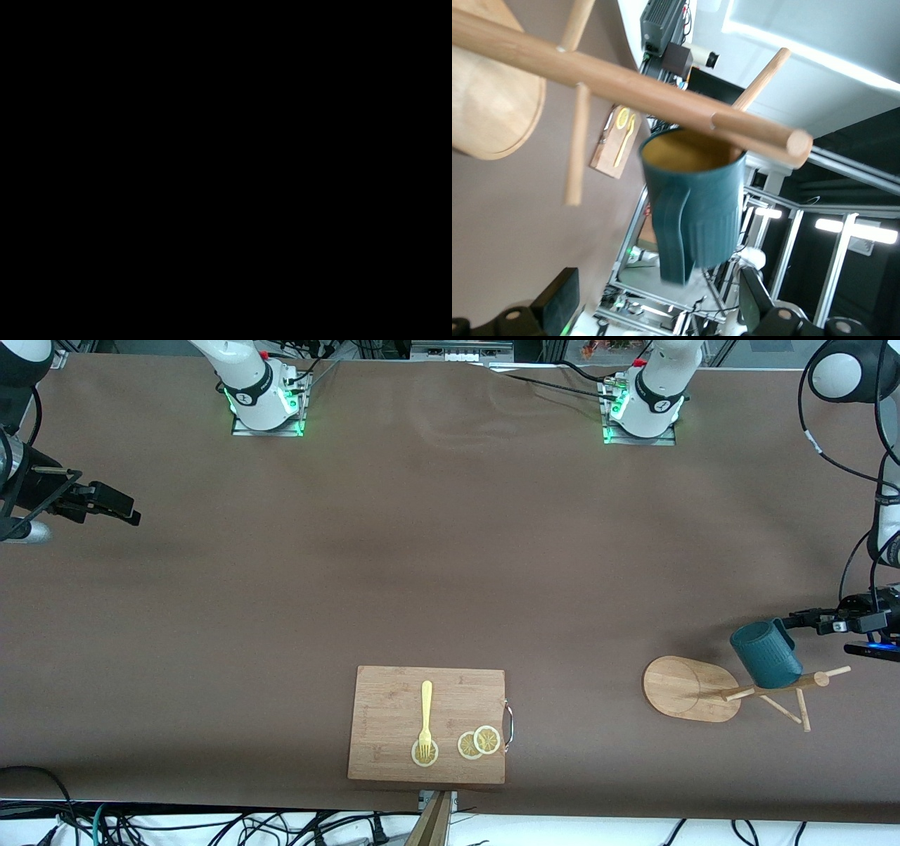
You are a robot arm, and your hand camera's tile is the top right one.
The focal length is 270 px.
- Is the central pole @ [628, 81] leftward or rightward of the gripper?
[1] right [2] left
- 2
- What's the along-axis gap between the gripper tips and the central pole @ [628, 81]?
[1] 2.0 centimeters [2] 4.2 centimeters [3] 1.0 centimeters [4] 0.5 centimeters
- 1
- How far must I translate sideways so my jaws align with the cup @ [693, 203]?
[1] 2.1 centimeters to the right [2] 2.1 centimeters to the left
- 1
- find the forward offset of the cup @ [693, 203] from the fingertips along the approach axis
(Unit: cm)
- 1.7 centimeters
